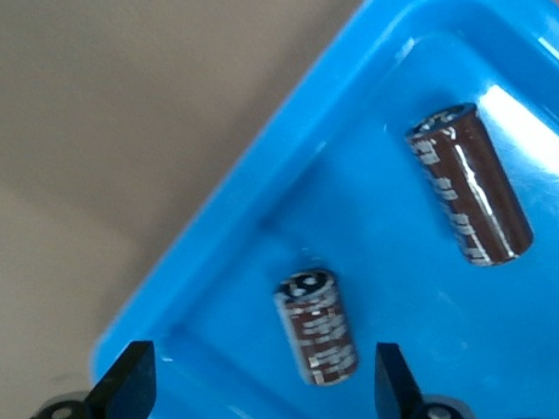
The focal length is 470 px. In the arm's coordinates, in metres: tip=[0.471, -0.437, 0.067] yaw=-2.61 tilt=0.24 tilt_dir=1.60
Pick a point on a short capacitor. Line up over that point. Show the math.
Short capacitor: at (317, 324)
Spot straight below the gripper: (282, 308)
Gap right in the picture ≈ 0.016 m
Gap up in the picture ≈ -0.005 m
Picture right, in the arm's axes = (cos(yaw), sin(yaw)) = (cos(-2.61), sin(-2.61)) = (-0.862, -0.507)
Picture up, in the arm's axes = (-sin(yaw), cos(yaw)) = (0.507, -0.862)
Move = gap right * picture right + gap up * picture up = 0.016 * (-0.862, -0.507) + (-0.005) * (0.507, -0.862) = (-0.016, -0.004) m
Target = tip + move = (0.471, -0.437) + (-0.016, -0.004) = (0.455, -0.441) m
Distance to move = sqrt((-0.016)^2 + (-0.004)^2) = 0.016 m
Lined up to begin with (within 0.02 m)? 0.016 < 0.02, so yes
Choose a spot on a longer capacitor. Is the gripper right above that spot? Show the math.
Longer capacitor: at (469, 184)
Spot straight below the gripper: (282, 308)
Gap right in the picture ≈ 0.073 m
Gap up in the picture ≈ 0.059 m
Picture right, in the arm's axes = (cos(yaw), sin(yaw)) = (cos(-2.61), sin(-2.61)) = (-0.862, -0.507)
Picture up, in the arm's axes = (-sin(yaw), cos(yaw)) = (0.507, -0.862)
Move = gap right * picture right + gap up * picture up = 0.073 * (-0.862, -0.507) + 0.059 * (0.507, -0.862) = (-0.033, -0.088) m
Target = tip + move = (0.471, -0.437) + (-0.033, -0.088) = (0.438, -0.525) m
Distance to move = sqrt((-0.033)^2 + (-0.088)^2) = 0.094 m
Lined up (within 0.02 m)? 0.094 >= 0.02, so no
